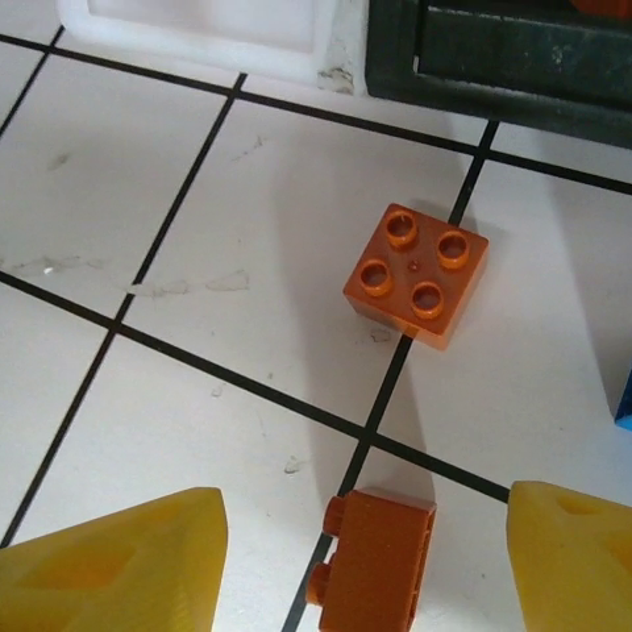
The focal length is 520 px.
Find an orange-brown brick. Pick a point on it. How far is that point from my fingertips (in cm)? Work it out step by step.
Where the fingertips would meet: at (363, 513), depth ≈ 9.3 cm
Orange-brown brick: at (366, 589), depth ≈ 12.0 cm
Forward = object depth - fingertip depth = 12.0 - 9.3 = 2.7 cm
Right of the fingertips ≈ 0.1 cm
Down from the fingertips ≈ 2.8 cm
Total distance = √(forward² + right² + down²) = √(2.7² + 0.1² + 2.8²) = 3.9 cm
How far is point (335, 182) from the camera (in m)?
0.182
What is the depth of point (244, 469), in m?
0.162
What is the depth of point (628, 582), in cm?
5.8
